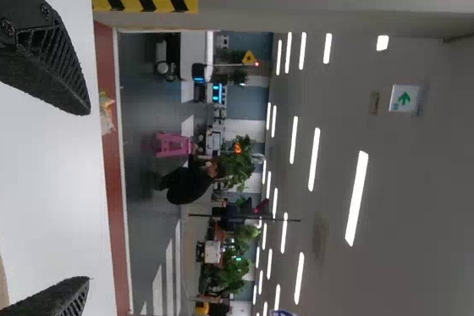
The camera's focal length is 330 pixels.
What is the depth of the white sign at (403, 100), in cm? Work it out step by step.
Physical size ≈ 23.1 cm
Edge pixels: (403, 112), (405, 85)
Size in the image = sqrt((405 - 403)^2 + (112 - 85)^2) = 27 px
Distance = focal length * physical size / size in the image = 330 * 23.1 / 27 = 282.3 cm
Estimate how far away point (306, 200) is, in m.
7.270
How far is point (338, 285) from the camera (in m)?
4.997
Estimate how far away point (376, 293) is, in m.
3.728
